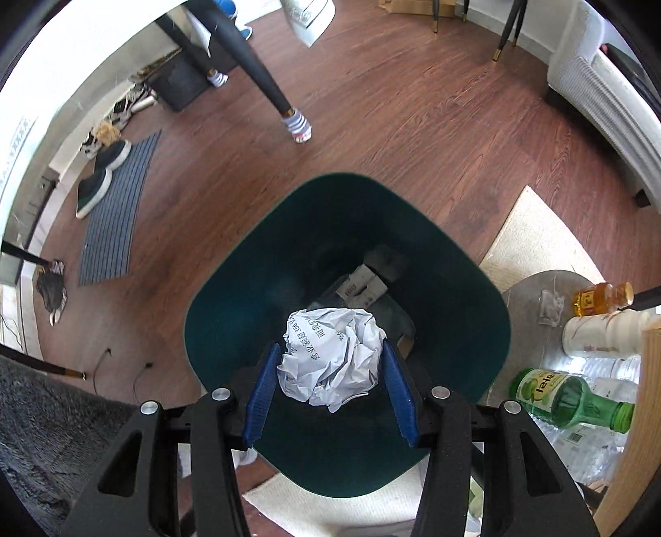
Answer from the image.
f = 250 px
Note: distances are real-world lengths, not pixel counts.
- Work out how far pixel 395,298 is from pixel 128,231.
- ~30.3 inches
- Work out how far pixel 205,355 is from pixel 478,122.
- ~30.3 inches
- Work out how far pixel 397,148 is from pixel 468,288.
- ~17.5 inches
- which is nearer, pixel 397,148 or pixel 395,298
- Pixel 395,298
- What's the distance to pixel 128,231 from the camera position?
- ~23.1 inches
